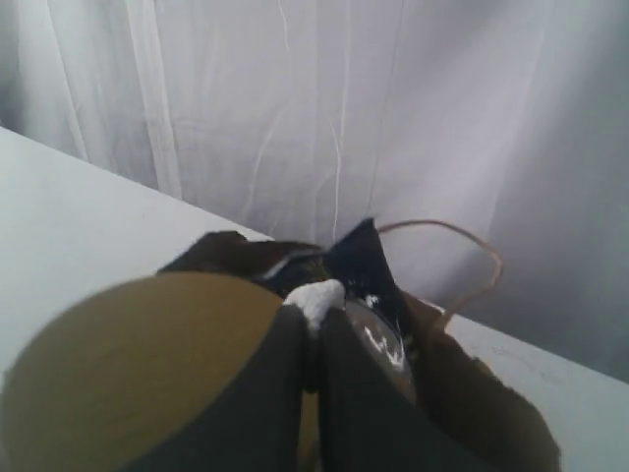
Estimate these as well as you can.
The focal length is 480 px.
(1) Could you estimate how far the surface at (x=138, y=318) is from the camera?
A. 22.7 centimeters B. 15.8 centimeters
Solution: B
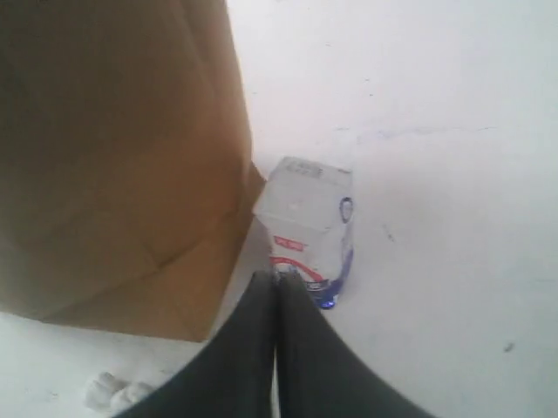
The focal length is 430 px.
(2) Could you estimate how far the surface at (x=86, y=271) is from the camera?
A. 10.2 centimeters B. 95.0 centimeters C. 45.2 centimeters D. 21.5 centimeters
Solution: D
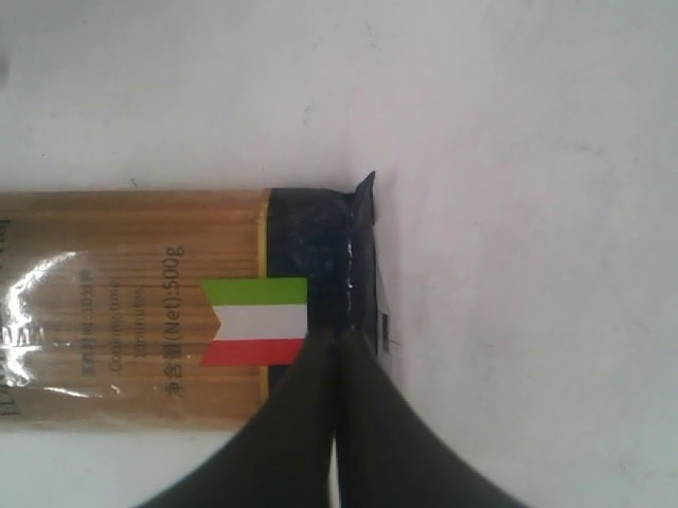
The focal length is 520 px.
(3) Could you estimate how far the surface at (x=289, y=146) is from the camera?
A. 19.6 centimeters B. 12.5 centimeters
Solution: A
